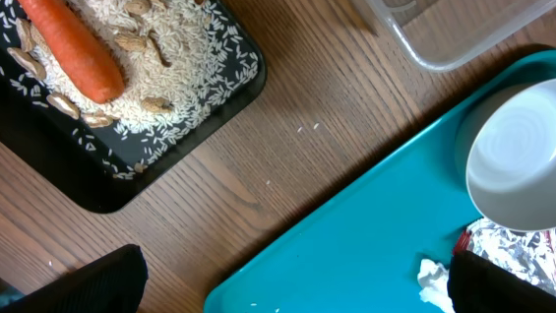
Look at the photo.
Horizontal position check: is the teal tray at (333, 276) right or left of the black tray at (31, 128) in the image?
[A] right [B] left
A
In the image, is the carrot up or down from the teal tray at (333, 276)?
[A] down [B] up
B
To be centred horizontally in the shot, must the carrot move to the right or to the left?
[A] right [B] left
A
